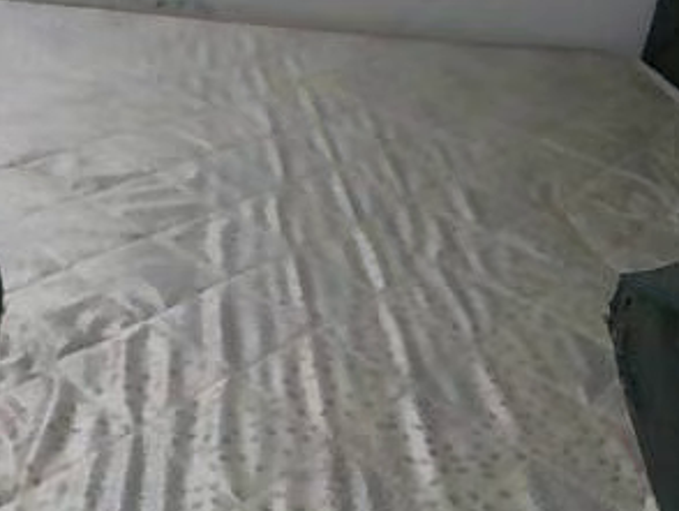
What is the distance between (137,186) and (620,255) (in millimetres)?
475

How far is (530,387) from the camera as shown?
2.441 feet

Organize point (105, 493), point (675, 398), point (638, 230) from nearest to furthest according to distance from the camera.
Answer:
point (675, 398)
point (105, 493)
point (638, 230)

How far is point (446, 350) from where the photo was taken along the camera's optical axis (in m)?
0.77

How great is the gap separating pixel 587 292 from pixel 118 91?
0.58 metres

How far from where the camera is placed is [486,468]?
2.148ft

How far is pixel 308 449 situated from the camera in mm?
635

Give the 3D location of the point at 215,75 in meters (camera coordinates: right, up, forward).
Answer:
(-0.159, 0.228, 1.184)

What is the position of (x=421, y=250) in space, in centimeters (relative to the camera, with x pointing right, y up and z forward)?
(7.4, 0.4, 89.2)

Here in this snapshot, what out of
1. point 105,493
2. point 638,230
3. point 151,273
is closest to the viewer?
point 105,493

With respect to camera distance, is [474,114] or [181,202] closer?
[181,202]

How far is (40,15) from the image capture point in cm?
127.6

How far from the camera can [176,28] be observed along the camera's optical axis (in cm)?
130.6

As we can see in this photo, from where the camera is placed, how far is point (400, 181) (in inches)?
39.72

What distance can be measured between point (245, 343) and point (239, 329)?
0.78 inches

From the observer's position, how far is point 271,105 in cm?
113.1

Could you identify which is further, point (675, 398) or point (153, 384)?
point (153, 384)

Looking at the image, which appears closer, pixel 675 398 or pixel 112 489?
pixel 675 398

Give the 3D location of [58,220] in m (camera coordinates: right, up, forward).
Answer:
(-0.253, 0.031, 0.825)

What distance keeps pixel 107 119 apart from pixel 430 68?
0.50 metres

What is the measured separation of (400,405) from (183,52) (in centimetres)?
71.1

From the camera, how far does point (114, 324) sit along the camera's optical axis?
0.71 m

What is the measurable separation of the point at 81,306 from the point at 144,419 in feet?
0.45
